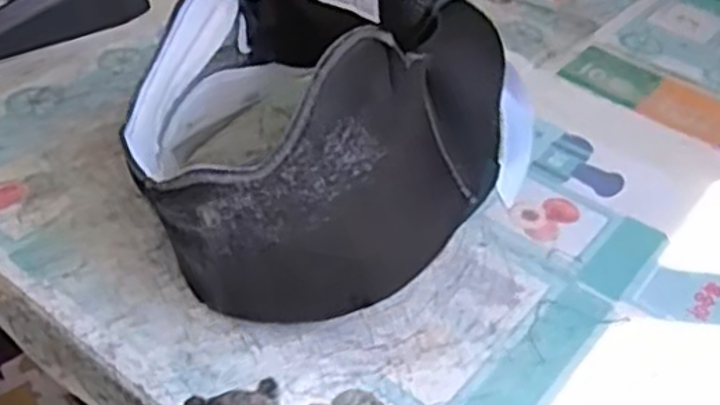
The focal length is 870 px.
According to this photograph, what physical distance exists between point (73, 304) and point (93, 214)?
0.077 meters

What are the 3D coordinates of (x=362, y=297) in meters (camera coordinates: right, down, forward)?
(0.001, 0.051, 0.470)

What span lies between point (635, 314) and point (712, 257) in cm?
8.7

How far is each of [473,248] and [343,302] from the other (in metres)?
0.128

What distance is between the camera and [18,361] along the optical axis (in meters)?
1.255

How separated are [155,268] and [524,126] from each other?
0.257m

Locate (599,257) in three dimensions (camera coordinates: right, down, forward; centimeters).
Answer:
(15.5, 3.6, 57.5)

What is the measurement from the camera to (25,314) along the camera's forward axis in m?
0.492

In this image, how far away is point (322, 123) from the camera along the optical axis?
40.9 cm

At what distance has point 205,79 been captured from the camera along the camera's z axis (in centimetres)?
49.2

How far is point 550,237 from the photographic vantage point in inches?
23.09

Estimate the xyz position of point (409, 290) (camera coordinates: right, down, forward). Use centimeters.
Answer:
(3.0, 5.3, 52.8)

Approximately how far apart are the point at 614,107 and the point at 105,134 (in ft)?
1.357

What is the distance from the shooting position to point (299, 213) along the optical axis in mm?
419

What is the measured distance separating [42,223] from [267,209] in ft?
0.651

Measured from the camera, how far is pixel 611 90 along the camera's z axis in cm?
75.5

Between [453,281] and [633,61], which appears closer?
[453,281]

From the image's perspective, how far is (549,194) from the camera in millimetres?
623

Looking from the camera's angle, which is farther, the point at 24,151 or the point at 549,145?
the point at 549,145

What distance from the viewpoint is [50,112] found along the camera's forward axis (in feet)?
2.075

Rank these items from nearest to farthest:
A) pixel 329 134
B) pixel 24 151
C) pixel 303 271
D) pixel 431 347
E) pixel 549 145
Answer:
pixel 329 134 → pixel 303 271 → pixel 431 347 → pixel 24 151 → pixel 549 145

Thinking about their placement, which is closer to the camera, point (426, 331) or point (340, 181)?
point (340, 181)

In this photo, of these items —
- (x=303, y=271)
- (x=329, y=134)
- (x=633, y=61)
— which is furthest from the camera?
(x=633, y=61)
